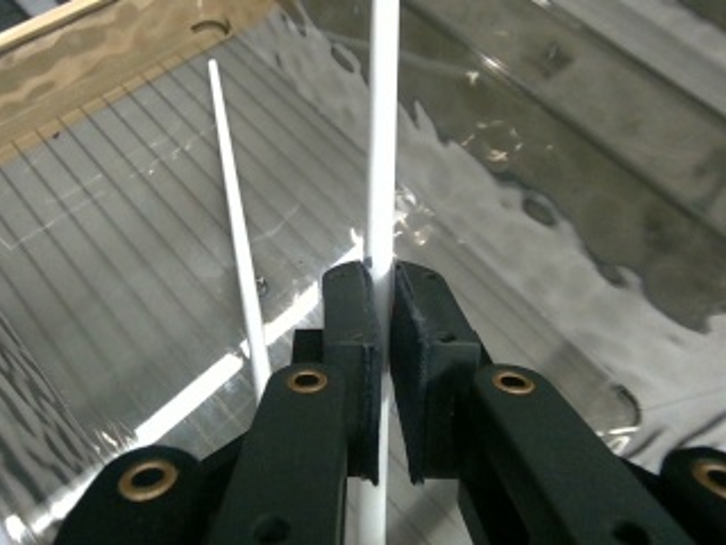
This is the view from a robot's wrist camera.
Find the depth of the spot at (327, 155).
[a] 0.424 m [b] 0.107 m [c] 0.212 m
c
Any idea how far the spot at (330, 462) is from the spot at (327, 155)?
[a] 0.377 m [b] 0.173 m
b
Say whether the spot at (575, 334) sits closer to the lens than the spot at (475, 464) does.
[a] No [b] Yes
a
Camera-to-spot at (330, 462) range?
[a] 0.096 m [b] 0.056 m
b
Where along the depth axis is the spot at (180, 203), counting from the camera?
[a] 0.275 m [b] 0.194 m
b
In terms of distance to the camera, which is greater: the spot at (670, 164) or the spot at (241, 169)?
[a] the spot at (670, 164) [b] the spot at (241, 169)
b
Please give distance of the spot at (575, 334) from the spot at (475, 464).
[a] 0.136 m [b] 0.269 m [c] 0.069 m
a
